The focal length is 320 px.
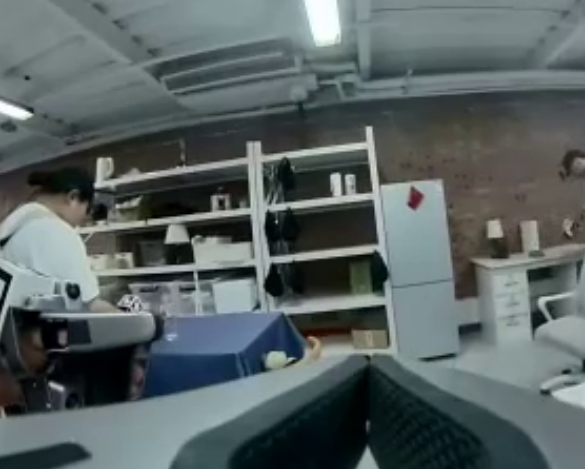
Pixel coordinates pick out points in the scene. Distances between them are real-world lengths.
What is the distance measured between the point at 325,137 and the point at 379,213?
46.57 inches

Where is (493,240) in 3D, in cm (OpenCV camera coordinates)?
(191.8, 9.5, 266.5)

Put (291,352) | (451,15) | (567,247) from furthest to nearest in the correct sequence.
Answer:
(567,247), (451,15), (291,352)

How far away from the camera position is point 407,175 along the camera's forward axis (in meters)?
2.98

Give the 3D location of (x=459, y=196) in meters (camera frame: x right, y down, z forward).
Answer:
(1.661, -0.365, 2.859)

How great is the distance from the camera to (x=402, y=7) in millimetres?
2035

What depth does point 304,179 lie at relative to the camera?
10.341 ft

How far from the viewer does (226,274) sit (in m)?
2.95

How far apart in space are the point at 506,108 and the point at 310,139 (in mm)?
2162

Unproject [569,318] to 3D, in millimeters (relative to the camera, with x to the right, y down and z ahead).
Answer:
(1691, 588, 1501)

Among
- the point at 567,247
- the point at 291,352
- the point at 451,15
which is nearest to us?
the point at 291,352

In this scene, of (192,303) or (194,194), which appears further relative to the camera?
(194,194)

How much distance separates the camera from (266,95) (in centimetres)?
291.8

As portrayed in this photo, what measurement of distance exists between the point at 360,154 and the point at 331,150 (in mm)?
305

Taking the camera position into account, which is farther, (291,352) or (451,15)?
(451,15)

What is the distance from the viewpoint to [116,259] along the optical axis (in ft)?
10.32

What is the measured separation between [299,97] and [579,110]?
318.0 cm

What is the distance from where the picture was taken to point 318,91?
3.04m

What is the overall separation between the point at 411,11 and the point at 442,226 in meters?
1.80

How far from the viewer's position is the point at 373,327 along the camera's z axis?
2803mm

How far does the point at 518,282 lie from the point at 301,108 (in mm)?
2516

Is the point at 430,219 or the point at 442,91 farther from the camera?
the point at 442,91

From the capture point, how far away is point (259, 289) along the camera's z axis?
2.63 m
